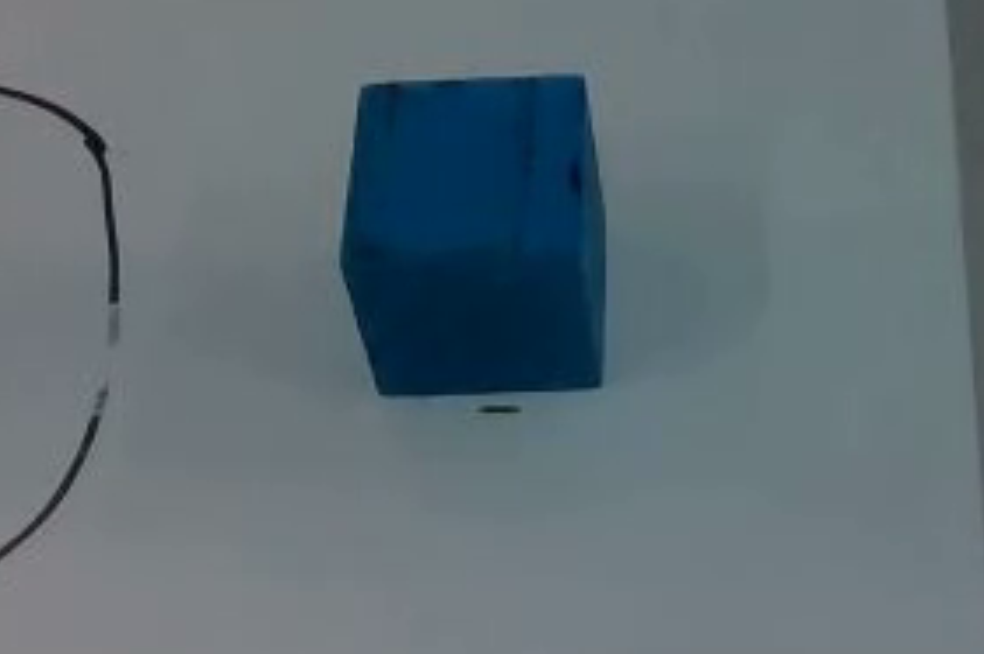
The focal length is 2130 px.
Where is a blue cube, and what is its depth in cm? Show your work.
Pixel: (477, 215)
Edges: (472, 82), (472, 393)
Size in pixels = 393 − 82 = 311 px
Physical size ≈ 6.7 cm
Distance = focal length × physical size / size in pixels = 2130 × 6.7 / 311 = 45.9 cm
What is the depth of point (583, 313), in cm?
44.0
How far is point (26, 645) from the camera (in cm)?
43.1
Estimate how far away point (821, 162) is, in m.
0.501
